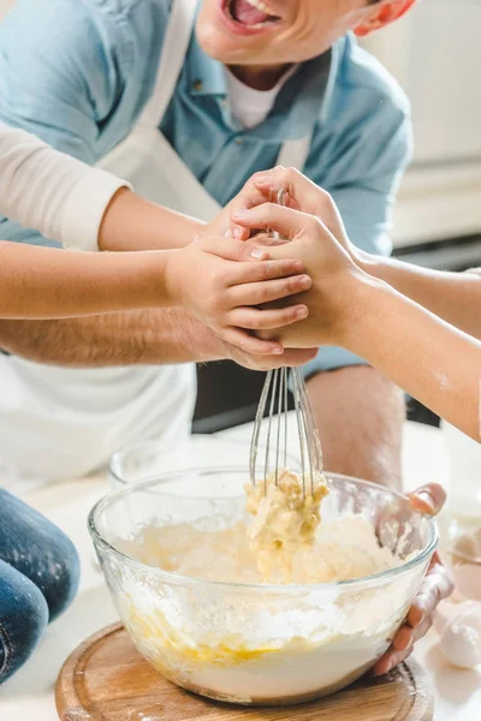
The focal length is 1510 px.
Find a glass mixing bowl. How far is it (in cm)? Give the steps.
Pixel: (257, 615)
Edges: (106, 577), (407, 611)
Size in the image = √((407 - 106)² + (611 - 577)²) = 303 px
Real size ≈ 20.3 cm
Depth = focal length × real size / size in the image = 1510 × 20.3 / 303 = 101.2 cm
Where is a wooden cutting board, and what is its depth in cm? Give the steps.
Pixel: (156, 699)
Edges: (59, 681), (431, 703)
Size in the image = √((431 - 59)² + (703 - 681)²) = 373 px
Real size ≈ 25.4 cm
Depth = focal length × real size / size in the image = 1510 × 25.4 / 373 = 102.8 cm
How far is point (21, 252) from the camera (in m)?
1.039
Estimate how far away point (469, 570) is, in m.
1.243
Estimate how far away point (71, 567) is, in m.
1.175
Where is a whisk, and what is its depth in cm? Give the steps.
Pixel: (279, 425)
Edges: (279, 192), (306, 495)
Size in the image = √((306 - 279)² + (495 - 192)²) = 304 px
Real size ≈ 23.2 cm
Depth = focal length × real size / size in the image = 1510 × 23.2 / 304 = 115.2 cm
